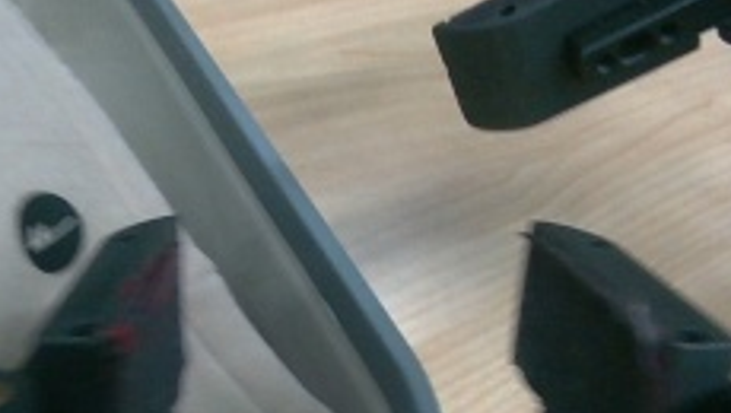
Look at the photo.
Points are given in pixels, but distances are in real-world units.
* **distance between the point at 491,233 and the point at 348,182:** 2.4 in
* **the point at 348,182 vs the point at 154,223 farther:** the point at 348,182
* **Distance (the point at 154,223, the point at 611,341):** 2.6 in
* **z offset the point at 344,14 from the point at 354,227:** 3.7 in
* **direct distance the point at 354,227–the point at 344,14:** 5.6 in
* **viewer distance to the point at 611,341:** 3.2 in
